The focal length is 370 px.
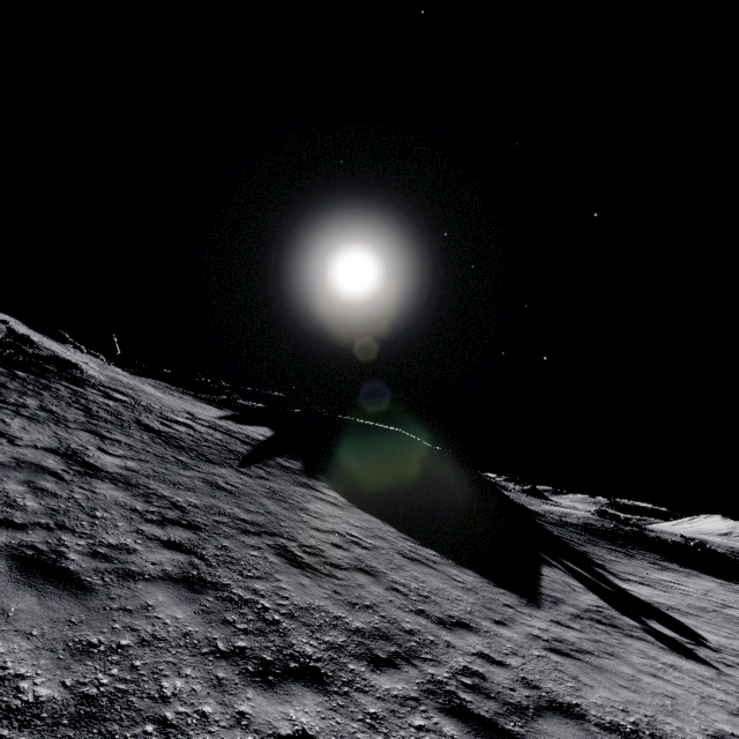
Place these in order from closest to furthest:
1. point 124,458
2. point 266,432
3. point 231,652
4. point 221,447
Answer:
point 231,652, point 124,458, point 221,447, point 266,432

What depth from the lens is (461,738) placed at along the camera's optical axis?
433 centimetres

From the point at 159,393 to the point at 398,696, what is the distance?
27632 millimetres

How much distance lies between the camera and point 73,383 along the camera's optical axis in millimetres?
18312

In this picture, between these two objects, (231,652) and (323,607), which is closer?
(231,652)

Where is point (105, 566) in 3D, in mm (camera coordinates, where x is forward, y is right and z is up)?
(5285, -3774, -2816)

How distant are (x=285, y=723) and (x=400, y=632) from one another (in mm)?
3020

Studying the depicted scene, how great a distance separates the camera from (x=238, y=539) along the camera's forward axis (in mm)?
7703

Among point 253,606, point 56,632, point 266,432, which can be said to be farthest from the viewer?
point 266,432

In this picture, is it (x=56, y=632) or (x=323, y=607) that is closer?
(x=56, y=632)

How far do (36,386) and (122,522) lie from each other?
1230 centimetres

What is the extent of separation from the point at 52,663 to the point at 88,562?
1.92 meters

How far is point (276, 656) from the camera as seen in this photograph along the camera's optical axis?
4.70 m

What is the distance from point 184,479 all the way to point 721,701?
1310cm

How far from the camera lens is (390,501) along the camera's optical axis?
17641mm

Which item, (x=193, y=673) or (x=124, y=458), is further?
(x=124, y=458)

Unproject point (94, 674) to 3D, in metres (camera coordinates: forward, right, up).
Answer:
(3.58, -2.67, -2.96)

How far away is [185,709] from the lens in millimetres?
3561

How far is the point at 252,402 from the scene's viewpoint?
47125 millimetres

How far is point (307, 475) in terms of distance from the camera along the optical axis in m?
16.9

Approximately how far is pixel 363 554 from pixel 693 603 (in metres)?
18.6

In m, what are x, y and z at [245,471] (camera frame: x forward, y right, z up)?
(13.45, -4.52, -3.72)

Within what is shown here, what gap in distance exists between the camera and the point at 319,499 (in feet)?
43.7
